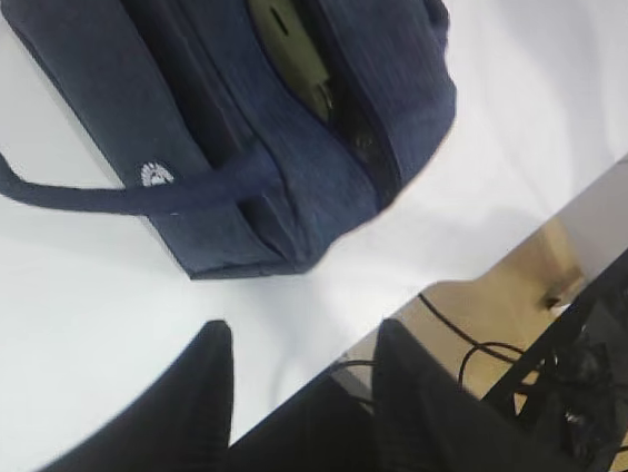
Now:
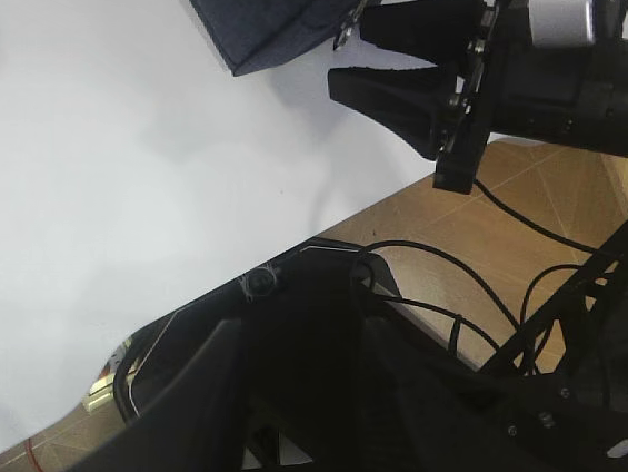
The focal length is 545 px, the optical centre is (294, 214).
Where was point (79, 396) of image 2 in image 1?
out of view
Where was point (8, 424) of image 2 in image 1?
out of view
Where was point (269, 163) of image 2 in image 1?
hidden
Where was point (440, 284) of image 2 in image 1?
hidden
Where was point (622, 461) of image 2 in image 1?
out of view
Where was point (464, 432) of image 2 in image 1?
on the gripper
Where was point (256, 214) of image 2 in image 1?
hidden
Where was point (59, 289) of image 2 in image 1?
out of view
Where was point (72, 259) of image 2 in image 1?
out of view
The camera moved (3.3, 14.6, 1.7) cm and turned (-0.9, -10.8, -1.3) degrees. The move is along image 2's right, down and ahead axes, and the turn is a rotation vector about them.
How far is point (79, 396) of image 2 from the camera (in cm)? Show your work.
Match in image 1: out of view, so can't triangulate
Depth by eye ≈ 31.9 cm
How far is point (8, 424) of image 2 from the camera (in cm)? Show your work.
Match in image 1: out of view, so can't triangulate
Depth by eye ≈ 30.5 cm
